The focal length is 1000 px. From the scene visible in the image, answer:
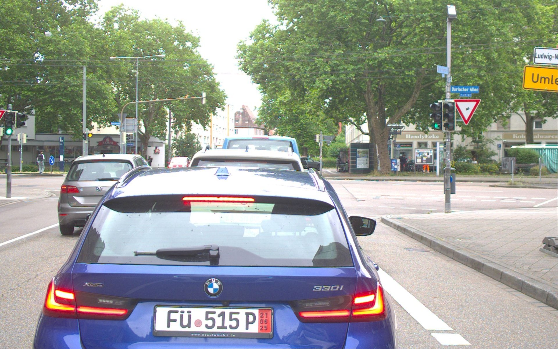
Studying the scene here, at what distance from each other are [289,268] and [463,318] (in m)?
5.62

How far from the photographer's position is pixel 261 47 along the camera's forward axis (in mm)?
72722

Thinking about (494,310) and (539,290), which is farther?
(539,290)

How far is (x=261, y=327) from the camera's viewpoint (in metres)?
4.43

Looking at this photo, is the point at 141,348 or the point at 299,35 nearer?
the point at 141,348

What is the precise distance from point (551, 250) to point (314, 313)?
36.0ft

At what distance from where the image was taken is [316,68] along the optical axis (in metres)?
69.1

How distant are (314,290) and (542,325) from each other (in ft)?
18.4

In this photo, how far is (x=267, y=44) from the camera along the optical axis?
7193 centimetres

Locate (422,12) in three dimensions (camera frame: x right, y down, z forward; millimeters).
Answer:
(9898, -10727, 67725)

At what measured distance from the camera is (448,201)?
3387 cm

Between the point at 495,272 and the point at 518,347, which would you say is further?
the point at 495,272

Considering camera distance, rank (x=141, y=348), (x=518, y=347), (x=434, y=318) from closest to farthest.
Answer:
(x=141, y=348), (x=518, y=347), (x=434, y=318)

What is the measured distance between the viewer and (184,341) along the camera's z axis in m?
4.31

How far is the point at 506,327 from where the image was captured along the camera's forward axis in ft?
30.3

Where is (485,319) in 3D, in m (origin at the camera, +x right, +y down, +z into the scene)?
(2.02, 1.43, 9.65)

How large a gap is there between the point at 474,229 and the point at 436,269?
6.05m

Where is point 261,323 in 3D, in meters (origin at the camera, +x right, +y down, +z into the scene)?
(-0.07, 0.67, 4.43)

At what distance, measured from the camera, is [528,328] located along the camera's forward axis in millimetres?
9220

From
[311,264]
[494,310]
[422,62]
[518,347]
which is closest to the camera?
[311,264]

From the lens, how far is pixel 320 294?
436 centimetres

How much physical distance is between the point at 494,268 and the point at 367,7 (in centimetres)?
6630

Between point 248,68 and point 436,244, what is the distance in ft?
187
